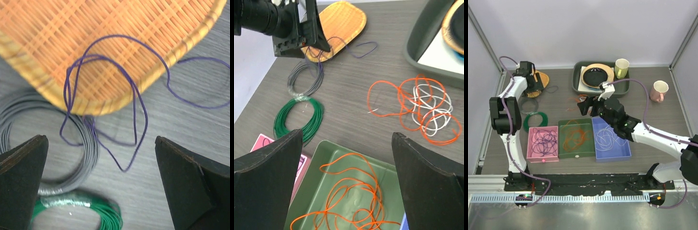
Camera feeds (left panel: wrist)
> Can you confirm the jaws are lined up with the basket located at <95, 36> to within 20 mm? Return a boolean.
false
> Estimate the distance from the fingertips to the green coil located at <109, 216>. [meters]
Around 0.13 m to the green coil located at <109, 216>.
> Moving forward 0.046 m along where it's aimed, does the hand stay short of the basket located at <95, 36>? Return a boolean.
true
